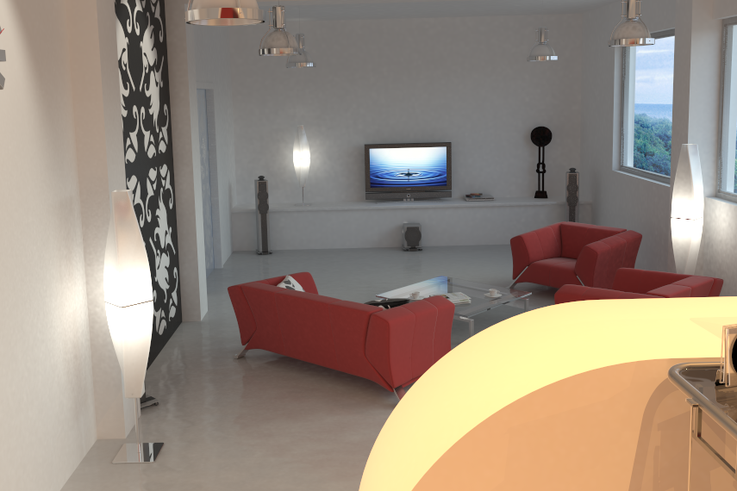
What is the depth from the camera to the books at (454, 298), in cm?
760.6
